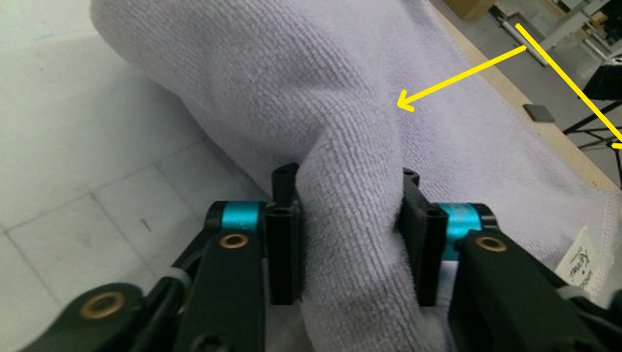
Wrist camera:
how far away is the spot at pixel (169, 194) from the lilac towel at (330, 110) approximately 6 cm
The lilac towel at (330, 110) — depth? approximately 7 cm
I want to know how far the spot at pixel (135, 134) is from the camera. approximately 11 cm
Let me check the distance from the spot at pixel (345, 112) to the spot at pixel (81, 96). approximately 9 cm
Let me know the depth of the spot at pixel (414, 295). approximately 7 cm
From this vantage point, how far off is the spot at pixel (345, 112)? approximately 8 cm
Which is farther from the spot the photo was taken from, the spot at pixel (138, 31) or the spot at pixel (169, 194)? the spot at pixel (169, 194)
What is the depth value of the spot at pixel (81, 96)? approximately 10 cm
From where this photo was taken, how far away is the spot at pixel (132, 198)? approximately 10 cm
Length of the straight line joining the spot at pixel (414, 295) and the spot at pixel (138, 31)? approximately 9 cm
